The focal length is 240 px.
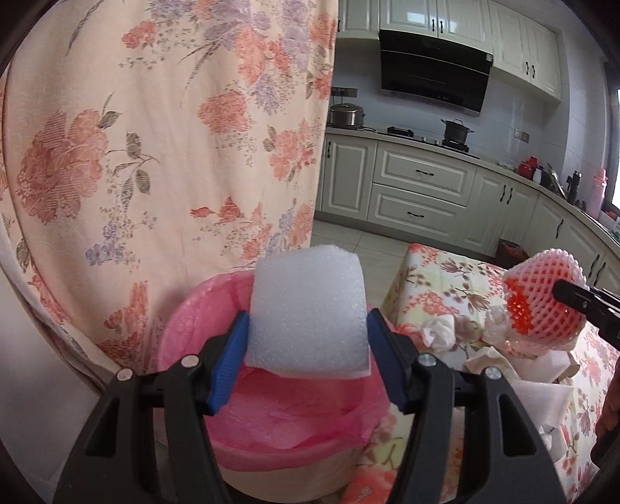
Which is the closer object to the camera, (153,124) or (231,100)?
(153,124)

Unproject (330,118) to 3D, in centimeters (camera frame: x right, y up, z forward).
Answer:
(17.7, 109.7, 168.4)

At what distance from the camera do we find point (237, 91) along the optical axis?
0.270 meters

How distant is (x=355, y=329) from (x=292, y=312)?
3.0 centimetres

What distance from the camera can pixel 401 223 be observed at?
1734mm

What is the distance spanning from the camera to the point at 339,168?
172.6 centimetres

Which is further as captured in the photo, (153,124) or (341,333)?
(153,124)

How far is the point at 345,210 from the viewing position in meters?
1.882

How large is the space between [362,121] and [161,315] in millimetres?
1969

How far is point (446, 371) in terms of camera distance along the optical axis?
0.208 ft

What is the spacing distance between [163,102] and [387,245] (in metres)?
1.746

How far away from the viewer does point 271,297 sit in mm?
115

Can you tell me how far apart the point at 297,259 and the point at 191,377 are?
0.263 feet

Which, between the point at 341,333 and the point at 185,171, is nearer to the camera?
the point at 341,333

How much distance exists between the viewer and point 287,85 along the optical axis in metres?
0.396

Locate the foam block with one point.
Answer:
[306,310]

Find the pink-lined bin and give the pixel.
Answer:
[271,427]

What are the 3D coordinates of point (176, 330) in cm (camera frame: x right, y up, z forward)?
(-14.3, -8.1, 22.1)

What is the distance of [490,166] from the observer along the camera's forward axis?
121.1cm
